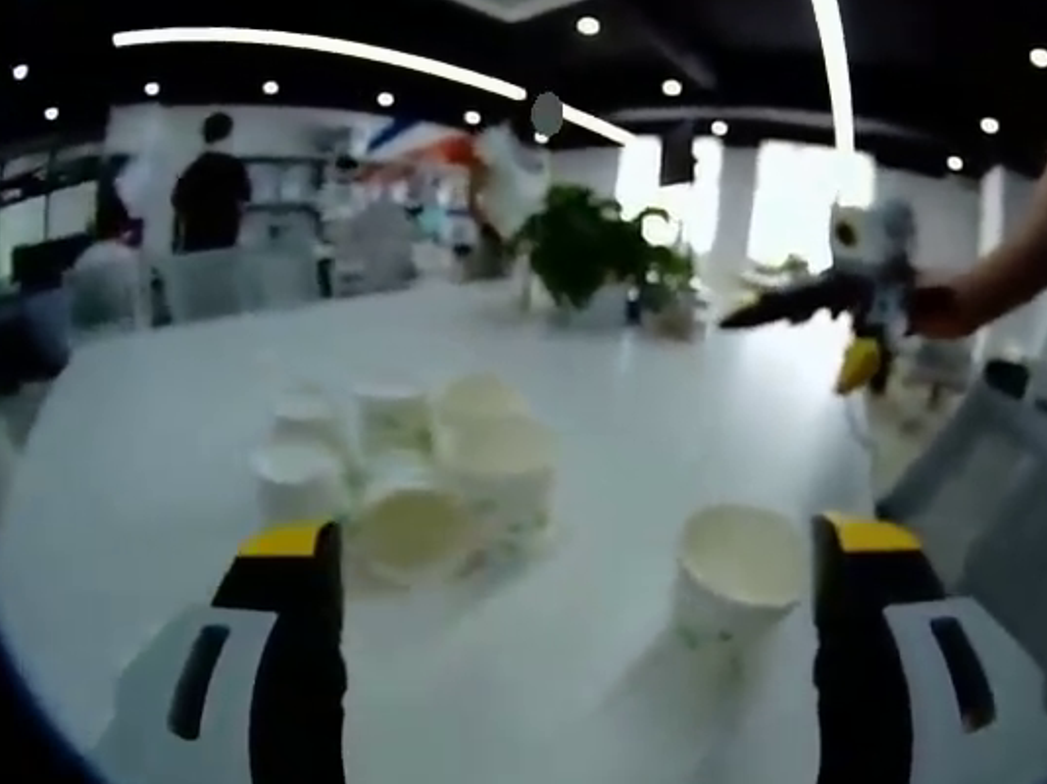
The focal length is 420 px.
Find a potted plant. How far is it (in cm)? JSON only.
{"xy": [587, 251], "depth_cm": 81.9}
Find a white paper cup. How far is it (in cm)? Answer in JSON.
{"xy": [744, 555], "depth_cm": 17.2}
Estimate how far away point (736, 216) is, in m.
4.869
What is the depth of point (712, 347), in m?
0.848
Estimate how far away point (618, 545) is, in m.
0.281
